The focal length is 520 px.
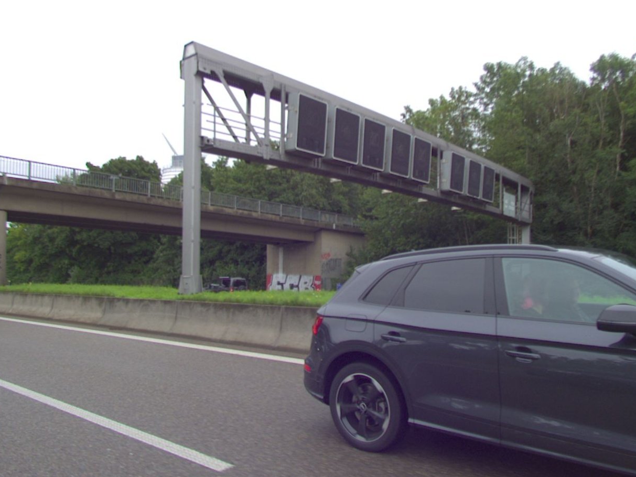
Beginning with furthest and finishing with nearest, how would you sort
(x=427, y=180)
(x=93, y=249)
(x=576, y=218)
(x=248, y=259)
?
(x=93, y=249) → (x=576, y=218) → (x=427, y=180) → (x=248, y=259)

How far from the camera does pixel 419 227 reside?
42.4m

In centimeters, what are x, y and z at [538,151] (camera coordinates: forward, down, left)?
(4293, -675, -1771)

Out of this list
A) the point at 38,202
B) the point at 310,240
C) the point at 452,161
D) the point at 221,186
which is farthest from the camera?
the point at 221,186

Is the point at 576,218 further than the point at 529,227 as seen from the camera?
Yes

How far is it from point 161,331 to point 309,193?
4437 centimetres

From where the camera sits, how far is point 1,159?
26666mm

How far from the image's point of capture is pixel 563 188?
1420 inches

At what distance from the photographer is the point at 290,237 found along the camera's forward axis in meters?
44.3

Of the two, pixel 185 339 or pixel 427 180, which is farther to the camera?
pixel 427 180

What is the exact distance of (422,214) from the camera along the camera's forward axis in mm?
38542

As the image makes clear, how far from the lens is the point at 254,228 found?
41176 mm

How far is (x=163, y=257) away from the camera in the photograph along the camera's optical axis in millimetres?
65079

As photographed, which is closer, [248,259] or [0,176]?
[248,259]

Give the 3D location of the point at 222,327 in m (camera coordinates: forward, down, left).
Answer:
(10.90, 1.82, 2.02)

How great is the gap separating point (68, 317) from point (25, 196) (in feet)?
52.7

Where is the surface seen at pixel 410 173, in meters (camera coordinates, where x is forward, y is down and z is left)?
(22.55, -2.68, -3.94)

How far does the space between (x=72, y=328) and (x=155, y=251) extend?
6374cm

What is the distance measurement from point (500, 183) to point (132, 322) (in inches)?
949

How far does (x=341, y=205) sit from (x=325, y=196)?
7.03ft

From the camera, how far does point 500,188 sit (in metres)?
31.0

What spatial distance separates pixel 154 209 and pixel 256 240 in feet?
39.4

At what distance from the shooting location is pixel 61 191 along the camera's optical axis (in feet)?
94.3
